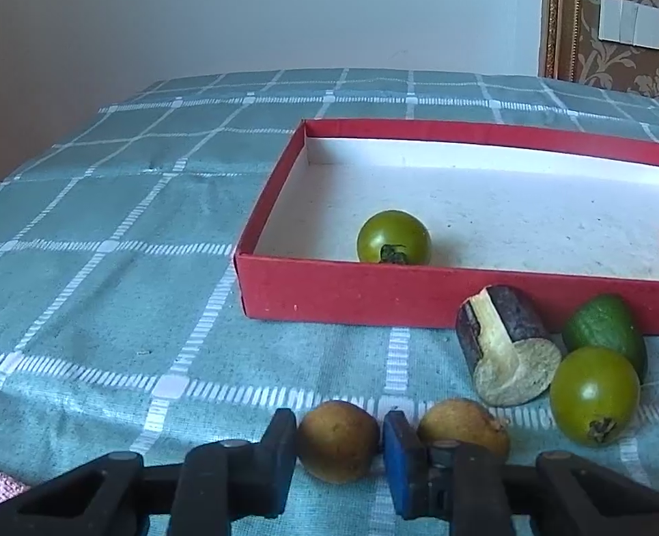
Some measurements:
Let me know the depth of point (492, 328). (Unit: millimeters) Number only.
=> 179
Let me know the depth of point (534, 189). (Unit: millimeters) Number only.
=> 333
Let me know the depth of point (127, 292). (Unit: millimeters) Number only.
=> 257
Let me know the depth of point (98, 190). (Unit: millimeters) Number only.
=> 371
Let me know the depth of point (42, 353). (Unit: millimeters) Number only.
=> 215
Let me know the depth of point (222, 134). (Unit: millimeters) Number only.
=> 462
